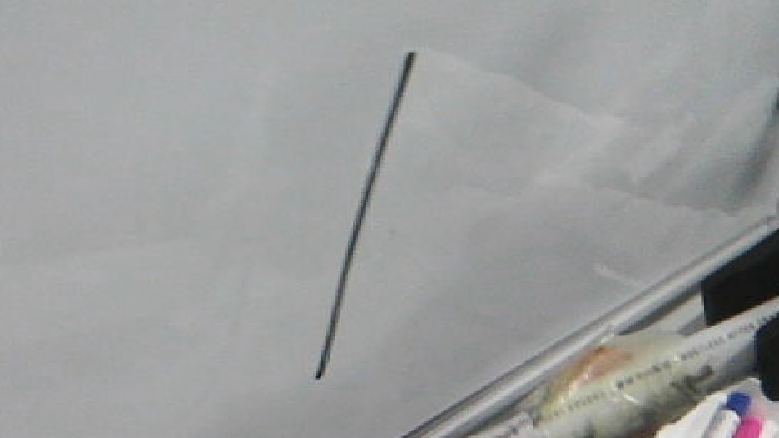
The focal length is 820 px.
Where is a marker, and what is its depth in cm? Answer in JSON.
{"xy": [658, 385], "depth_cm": 20.6}
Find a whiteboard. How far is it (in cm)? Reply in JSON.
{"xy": [67, 165], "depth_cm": 17.0}
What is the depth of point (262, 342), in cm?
24.0
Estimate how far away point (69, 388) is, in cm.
19.8
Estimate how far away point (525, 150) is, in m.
0.294
